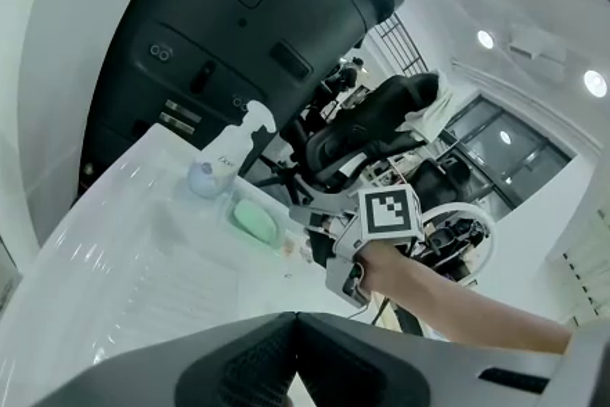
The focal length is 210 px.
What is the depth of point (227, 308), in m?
0.26
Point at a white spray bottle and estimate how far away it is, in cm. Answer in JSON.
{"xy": [217, 164], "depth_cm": 27.1}
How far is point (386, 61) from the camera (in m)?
4.67
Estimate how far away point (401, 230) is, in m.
0.22
